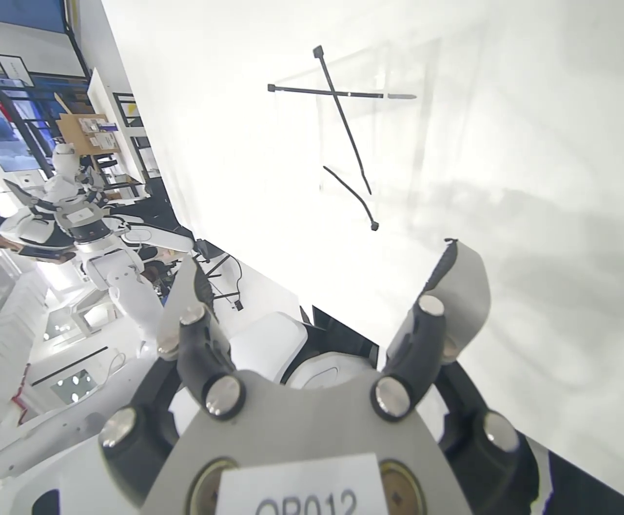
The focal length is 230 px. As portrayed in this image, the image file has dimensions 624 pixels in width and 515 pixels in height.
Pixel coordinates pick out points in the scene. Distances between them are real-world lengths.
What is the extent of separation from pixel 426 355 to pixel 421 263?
0.382ft

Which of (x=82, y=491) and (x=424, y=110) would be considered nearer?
(x=424, y=110)

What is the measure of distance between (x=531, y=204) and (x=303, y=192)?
179 millimetres

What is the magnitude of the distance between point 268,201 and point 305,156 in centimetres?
9.5

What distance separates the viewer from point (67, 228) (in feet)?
1.48

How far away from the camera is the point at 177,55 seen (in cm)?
33.0

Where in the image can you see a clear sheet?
(409, 73)

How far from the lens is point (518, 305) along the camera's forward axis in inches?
5.36

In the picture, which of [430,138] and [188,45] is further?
[188,45]

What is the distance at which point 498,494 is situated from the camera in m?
0.05

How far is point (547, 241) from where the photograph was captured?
0.387 ft

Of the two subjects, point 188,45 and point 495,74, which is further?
point 188,45

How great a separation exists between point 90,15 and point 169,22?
4241 mm

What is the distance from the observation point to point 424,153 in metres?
0.14

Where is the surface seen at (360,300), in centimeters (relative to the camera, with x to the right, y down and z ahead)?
(4.8, 5.6, 23.4)

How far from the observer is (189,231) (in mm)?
2002

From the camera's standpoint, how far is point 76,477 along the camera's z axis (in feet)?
1.06

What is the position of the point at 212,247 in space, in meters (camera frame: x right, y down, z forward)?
(-0.919, 0.004, 1.946)
